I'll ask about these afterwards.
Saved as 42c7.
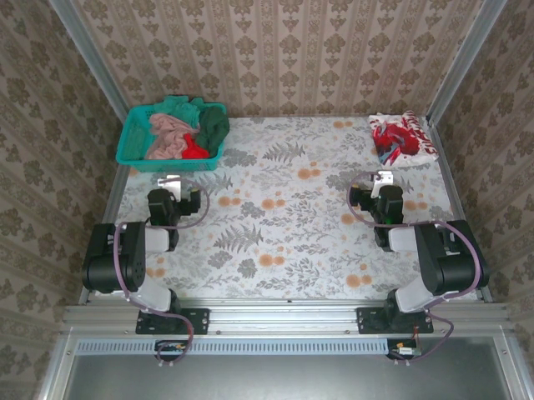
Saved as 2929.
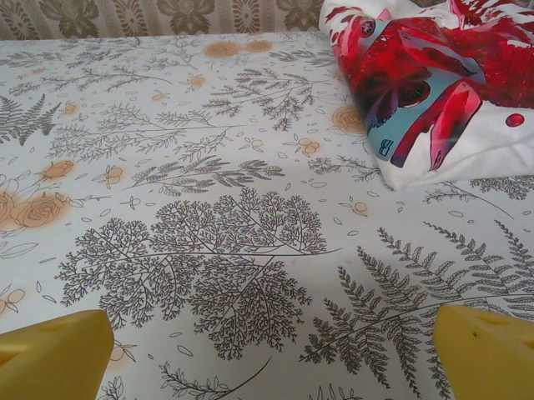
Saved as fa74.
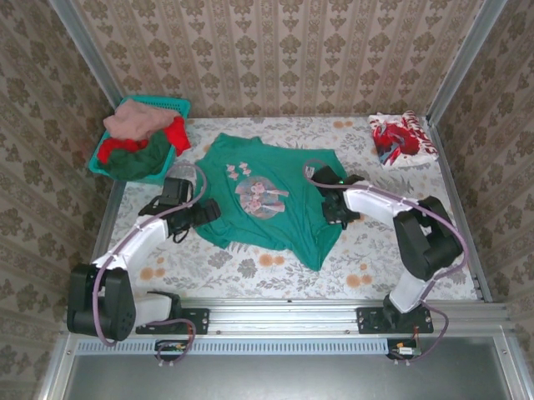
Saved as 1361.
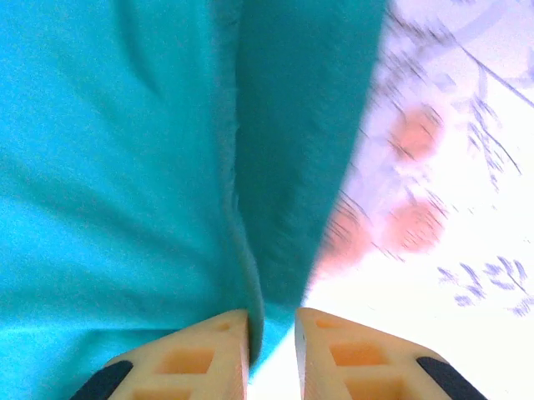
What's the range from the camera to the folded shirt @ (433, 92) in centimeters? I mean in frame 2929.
21.8

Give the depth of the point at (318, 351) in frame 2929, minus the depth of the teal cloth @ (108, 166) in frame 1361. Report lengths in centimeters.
5.2

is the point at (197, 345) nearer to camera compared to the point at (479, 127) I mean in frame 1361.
yes

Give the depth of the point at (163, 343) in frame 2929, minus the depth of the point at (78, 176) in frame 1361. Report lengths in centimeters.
5.8

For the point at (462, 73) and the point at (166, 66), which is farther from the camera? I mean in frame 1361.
point at (462, 73)

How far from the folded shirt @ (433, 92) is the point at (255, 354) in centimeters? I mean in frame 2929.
19.8

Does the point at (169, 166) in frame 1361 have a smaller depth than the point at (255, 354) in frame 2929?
yes

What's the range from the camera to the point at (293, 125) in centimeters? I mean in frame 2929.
26.5

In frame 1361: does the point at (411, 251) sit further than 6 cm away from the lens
yes

